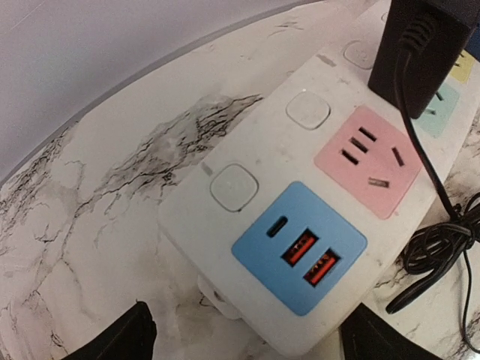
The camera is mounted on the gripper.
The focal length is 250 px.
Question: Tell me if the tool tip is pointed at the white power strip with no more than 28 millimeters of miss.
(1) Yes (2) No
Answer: 2

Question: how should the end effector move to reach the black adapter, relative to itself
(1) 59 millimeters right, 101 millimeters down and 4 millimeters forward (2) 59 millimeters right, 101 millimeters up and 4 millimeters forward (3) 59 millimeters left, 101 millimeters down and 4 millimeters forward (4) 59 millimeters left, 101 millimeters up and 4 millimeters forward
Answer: 2

